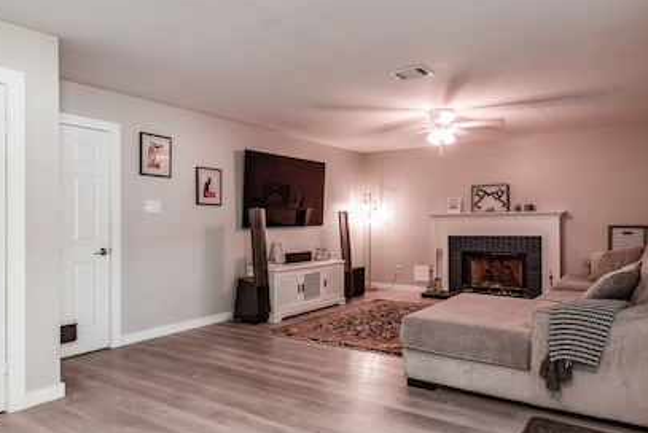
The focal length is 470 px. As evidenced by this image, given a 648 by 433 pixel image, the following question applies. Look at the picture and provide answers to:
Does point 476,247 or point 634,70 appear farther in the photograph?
point 476,247

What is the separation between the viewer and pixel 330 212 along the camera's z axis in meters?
7.54

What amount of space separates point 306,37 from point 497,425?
8.86ft

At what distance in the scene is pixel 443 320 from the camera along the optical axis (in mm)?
3232

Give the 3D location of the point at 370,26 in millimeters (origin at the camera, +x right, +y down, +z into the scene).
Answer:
(296, -1209, 2919)

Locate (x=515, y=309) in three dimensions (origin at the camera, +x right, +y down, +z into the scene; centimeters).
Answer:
(147, 71, 357)

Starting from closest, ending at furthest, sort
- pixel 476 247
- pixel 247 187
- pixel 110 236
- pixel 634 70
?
1. pixel 634 70
2. pixel 110 236
3. pixel 247 187
4. pixel 476 247

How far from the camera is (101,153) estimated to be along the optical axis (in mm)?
4405

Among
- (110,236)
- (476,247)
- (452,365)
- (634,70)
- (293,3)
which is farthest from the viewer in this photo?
(476,247)

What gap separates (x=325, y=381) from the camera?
348cm

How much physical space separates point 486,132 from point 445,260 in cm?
208

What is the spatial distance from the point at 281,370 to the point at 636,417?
2381mm

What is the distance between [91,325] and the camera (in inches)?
172

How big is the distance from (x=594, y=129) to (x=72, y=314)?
661 cm

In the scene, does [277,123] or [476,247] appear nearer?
[277,123]

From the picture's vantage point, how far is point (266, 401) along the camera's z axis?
10.2 ft

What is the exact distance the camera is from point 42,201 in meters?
3.16

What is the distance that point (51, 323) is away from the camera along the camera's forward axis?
3.22m

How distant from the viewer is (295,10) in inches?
107

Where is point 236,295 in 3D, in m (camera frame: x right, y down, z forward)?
(-1.05, 0.95, 5.67)

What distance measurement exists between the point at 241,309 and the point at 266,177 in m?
1.71

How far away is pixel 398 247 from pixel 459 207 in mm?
1298

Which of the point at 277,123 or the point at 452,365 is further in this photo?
the point at 277,123
